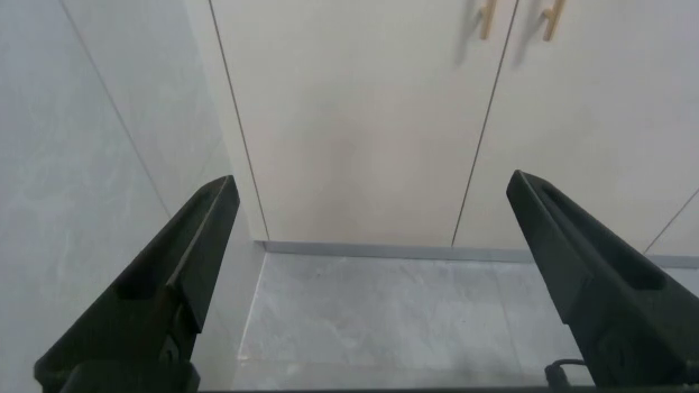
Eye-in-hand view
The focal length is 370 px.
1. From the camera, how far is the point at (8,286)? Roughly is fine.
0.25 metres
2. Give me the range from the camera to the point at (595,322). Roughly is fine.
0.09 metres
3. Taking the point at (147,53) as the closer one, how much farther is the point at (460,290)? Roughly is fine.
0.40 metres
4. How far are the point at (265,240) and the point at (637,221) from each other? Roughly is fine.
0.72 metres
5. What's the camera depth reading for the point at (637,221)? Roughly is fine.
0.68 metres
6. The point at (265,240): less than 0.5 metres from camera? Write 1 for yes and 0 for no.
0
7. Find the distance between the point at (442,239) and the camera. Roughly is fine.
0.72 metres
